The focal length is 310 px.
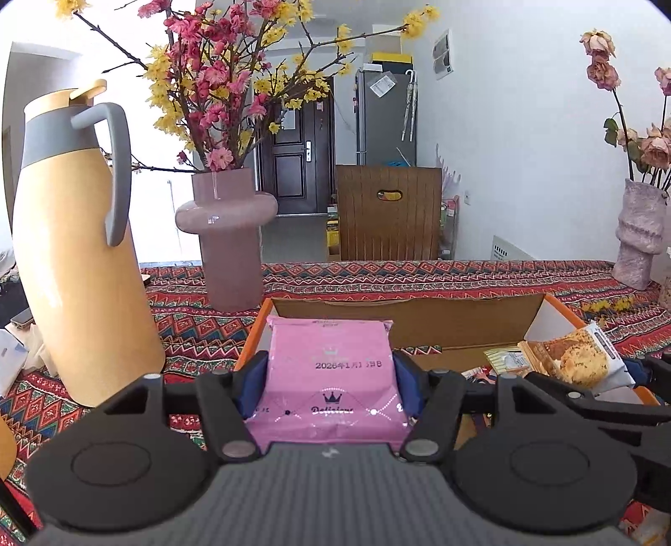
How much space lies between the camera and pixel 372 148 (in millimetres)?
2774

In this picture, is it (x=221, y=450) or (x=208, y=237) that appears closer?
(x=221, y=450)

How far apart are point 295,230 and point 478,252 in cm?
258.1

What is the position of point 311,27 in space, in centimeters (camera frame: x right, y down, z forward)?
(-25.2, -318.5, 301.4)

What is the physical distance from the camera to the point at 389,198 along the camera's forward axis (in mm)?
1100

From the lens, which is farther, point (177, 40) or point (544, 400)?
point (177, 40)

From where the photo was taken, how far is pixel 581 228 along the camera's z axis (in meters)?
0.802

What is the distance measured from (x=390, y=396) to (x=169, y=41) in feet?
1.088

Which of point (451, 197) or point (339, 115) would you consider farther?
point (339, 115)

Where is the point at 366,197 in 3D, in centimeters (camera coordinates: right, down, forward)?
(12.8, -29.9, 110.2)

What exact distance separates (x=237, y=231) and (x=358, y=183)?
30.85 inches

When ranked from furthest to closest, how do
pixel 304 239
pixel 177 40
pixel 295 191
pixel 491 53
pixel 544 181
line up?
pixel 295 191, pixel 304 239, pixel 491 53, pixel 544 181, pixel 177 40

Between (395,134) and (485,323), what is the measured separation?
2813 millimetres

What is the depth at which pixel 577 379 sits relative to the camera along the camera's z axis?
12.8 centimetres

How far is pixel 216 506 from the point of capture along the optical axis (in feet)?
0.132

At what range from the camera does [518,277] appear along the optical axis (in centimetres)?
53.3

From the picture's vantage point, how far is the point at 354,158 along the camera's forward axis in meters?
4.069

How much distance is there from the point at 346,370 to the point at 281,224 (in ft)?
13.607

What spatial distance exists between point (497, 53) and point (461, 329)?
1558 mm

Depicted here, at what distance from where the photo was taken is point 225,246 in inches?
16.11

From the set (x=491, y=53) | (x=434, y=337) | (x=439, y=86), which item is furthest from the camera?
(x=439, y=86)

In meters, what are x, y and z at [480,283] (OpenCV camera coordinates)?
(0.266, 0.006, 0.514)

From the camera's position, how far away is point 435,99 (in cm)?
208.5
